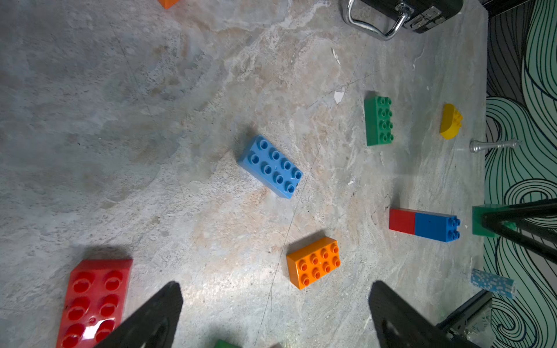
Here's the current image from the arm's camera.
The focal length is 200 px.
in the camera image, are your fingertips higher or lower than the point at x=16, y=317 higher
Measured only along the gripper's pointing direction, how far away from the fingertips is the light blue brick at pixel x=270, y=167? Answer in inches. 4
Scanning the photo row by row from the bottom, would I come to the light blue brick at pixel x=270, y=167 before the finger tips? no
